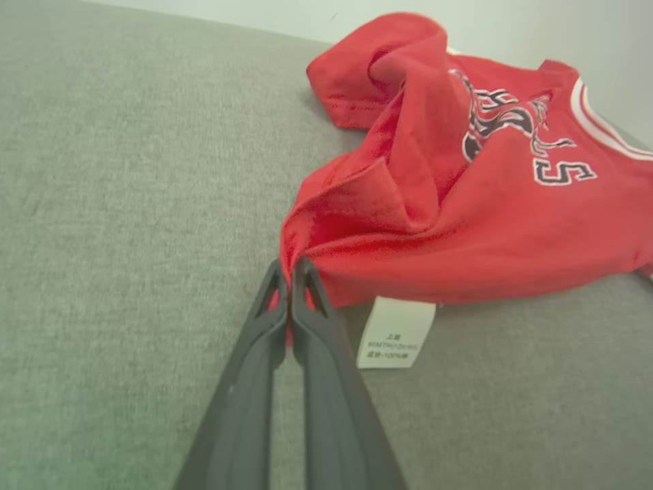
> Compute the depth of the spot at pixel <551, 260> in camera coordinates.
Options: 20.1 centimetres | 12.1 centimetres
20.1 centimetres
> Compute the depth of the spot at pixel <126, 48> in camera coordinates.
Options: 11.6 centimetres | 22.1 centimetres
22.1 centimetres
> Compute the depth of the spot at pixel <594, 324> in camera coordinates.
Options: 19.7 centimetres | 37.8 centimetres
19.7 centimetres
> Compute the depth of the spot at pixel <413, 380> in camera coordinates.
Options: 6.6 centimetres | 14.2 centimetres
14.2 centimetres
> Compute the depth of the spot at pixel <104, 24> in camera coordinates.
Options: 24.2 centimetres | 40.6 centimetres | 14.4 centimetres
24.2 centimetres
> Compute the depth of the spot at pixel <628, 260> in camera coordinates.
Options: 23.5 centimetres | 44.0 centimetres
23.5 centimetres
